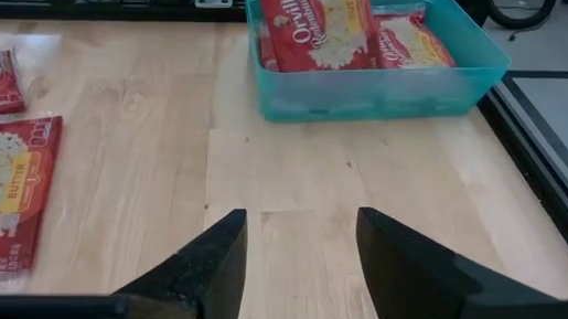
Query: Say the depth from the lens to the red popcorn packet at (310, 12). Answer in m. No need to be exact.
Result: 0.35 m
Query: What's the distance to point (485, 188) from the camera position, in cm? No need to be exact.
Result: 33 cm
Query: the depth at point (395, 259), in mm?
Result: 80 mm
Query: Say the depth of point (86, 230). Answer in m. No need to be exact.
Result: 0.27 m
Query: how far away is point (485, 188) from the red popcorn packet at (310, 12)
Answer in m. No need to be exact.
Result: 0.24 m
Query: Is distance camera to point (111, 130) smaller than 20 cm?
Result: No
